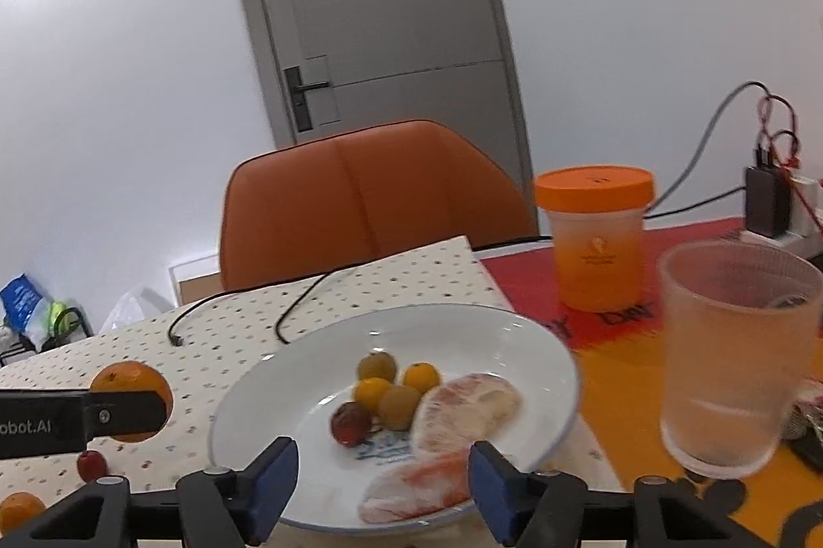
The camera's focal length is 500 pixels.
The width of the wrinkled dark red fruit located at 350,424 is 24 mm.
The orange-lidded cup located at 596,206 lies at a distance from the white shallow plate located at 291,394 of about 256 mm.
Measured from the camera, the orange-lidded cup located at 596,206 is 332 mm away.
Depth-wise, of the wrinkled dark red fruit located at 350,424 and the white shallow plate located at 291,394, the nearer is the wrinkled dark red fruit.
